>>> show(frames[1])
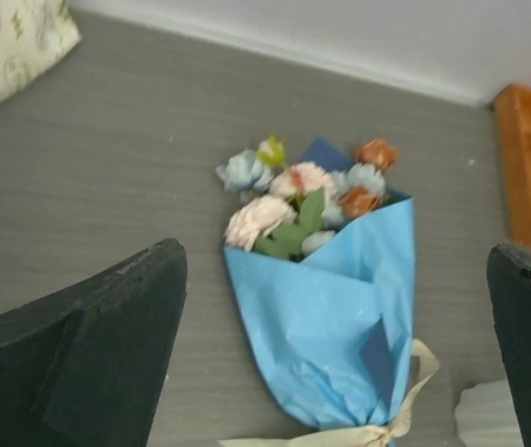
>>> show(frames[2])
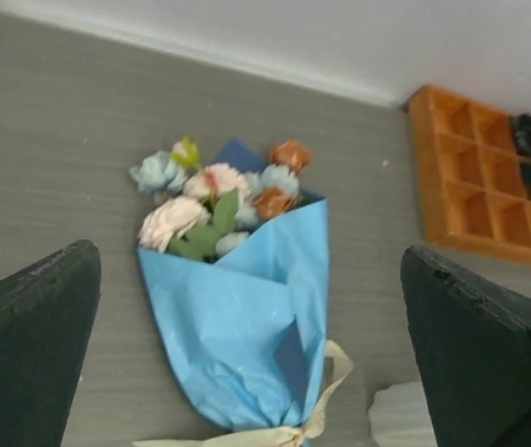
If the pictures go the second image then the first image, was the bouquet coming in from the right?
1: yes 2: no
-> 2: no
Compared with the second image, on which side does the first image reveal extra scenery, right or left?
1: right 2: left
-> 2: left
